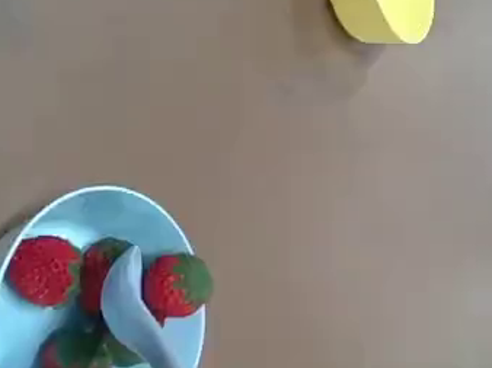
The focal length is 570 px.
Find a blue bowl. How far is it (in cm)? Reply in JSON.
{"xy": [5, 330], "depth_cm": 25.2}
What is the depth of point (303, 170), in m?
0.43
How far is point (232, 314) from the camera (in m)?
0.38
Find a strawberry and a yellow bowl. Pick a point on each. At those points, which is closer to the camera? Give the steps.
Strawberry: pixel (42, 274), depth ≈ 24.4 cm
Yellow bowl: pixel (380, 8), depth ≈ 42.1 cm
Compare the depths: 24.4 < 42.1
Closer: strawberry
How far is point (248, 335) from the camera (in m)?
0.39
